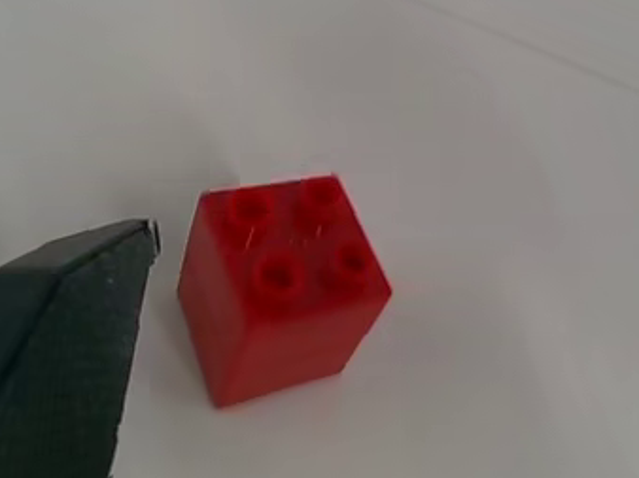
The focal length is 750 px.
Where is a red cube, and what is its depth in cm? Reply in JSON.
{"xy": [284, 288], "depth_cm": 14.7}
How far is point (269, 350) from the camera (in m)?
0.149
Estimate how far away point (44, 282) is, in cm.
7.3
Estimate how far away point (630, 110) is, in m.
0.292
